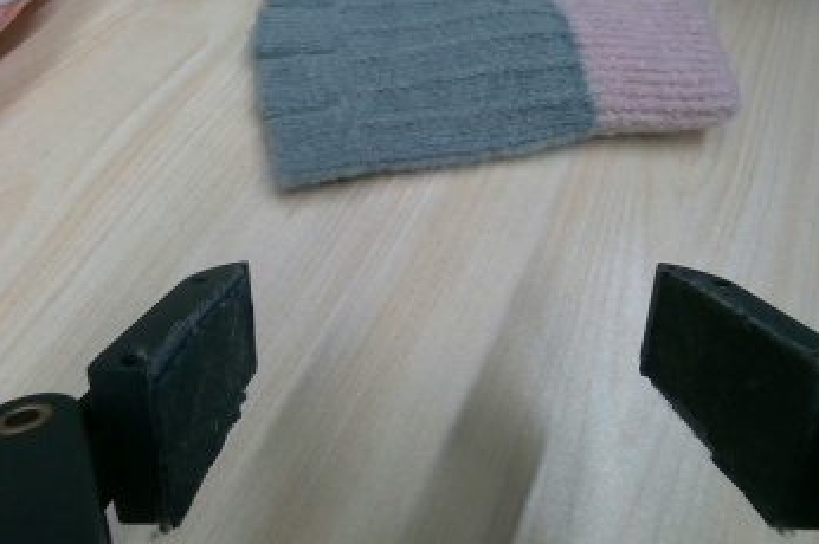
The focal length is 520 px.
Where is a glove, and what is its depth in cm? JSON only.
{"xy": [460, 72], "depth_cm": 16.3}
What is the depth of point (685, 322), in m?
0.083
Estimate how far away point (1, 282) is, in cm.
12.6
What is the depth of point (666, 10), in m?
0.175
